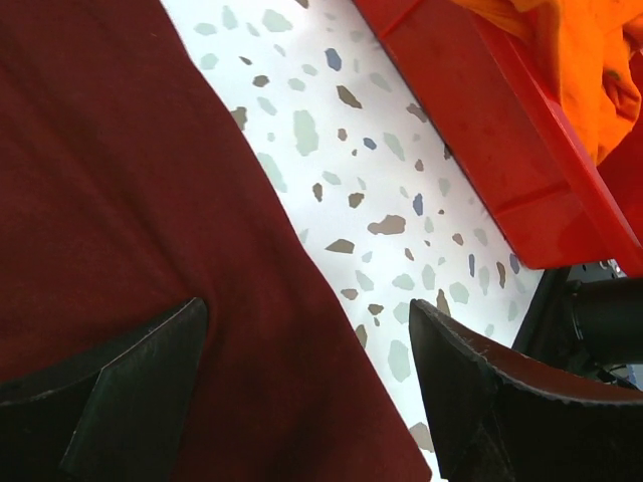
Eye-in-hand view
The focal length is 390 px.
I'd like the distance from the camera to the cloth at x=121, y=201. 0.14 metres
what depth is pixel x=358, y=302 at 0.20 metres
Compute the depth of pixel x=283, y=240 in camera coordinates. 0.17 metres
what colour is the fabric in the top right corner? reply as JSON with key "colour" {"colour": "orange"}
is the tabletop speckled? yes, it's speckled
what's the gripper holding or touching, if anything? a dark red cloth
